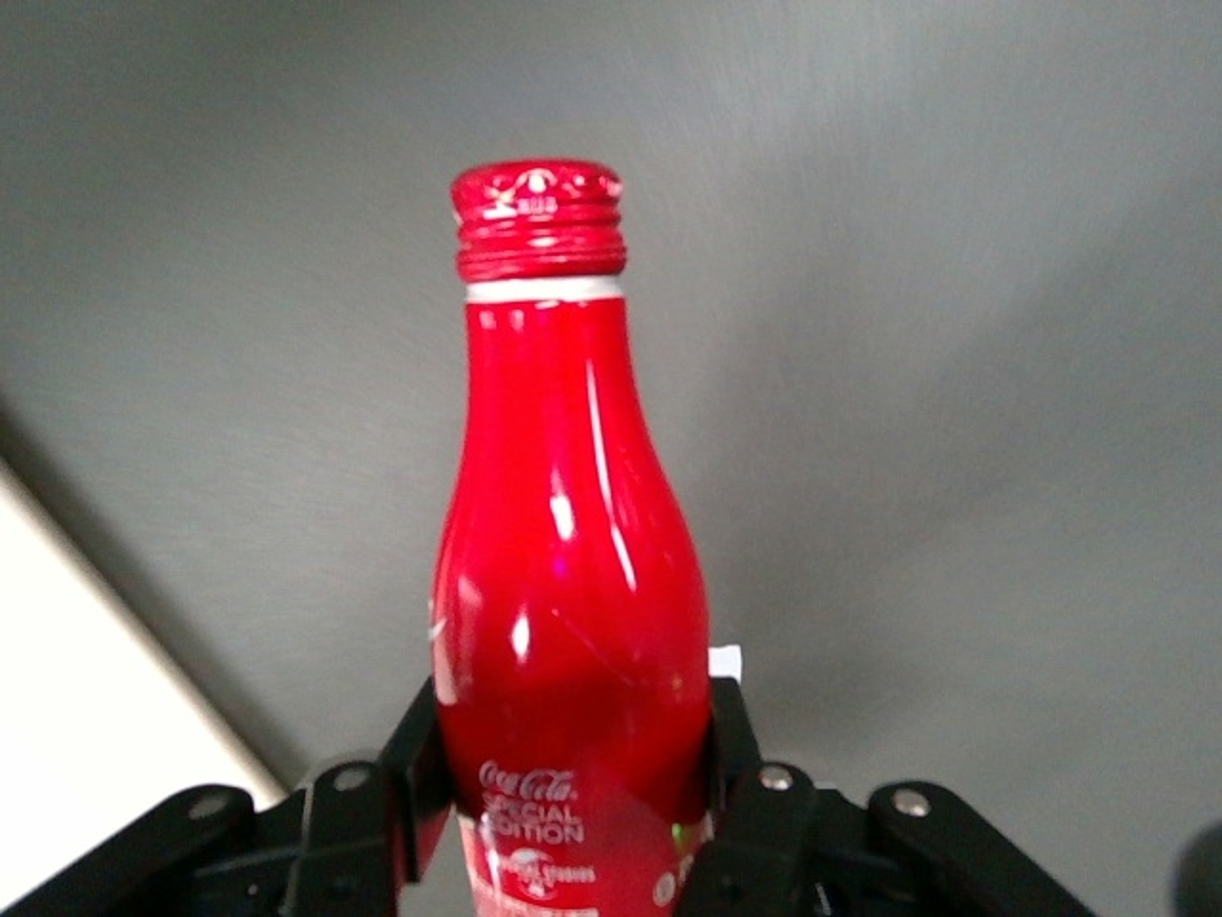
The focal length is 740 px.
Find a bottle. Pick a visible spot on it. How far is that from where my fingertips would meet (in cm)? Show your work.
Where the fingertips would meet: at (573, 712), depth ≈ 15.5 cm
Bottle: at (569, 616), depth ≈ 10.5 cm
Forward = object depth − fingertip depth = 10.5 − 15.5 = -5.0 cm
Right of the fingertips ≈ 0.3 cm
Down from the fingertips ≈ -3.1 cm
Distance = √(forward² + right² + down²) = √((-5.0)² + 0.3² + (-3.1)²) = 5.9 cm
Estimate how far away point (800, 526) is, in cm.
22.9
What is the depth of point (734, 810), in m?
0.098
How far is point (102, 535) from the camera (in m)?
0.239
